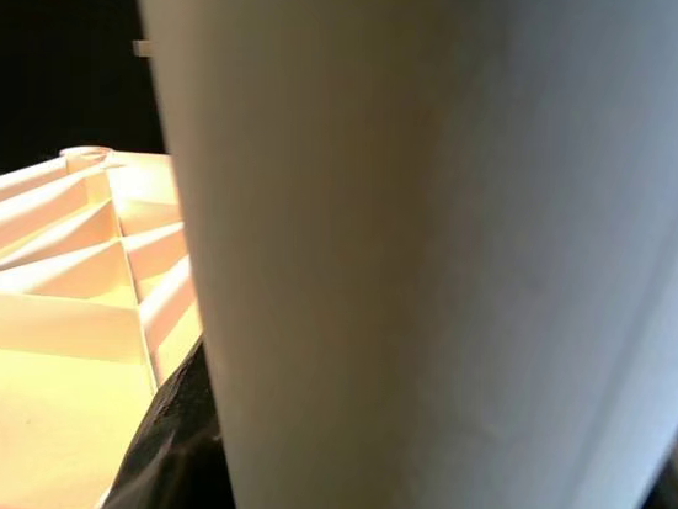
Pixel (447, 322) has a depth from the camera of 0.050 m.
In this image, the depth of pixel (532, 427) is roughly 0.056 m.
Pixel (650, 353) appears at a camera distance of 0.054 m.
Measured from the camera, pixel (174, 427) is 0.066 m away.
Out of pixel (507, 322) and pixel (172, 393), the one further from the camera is pixel (172, 393).
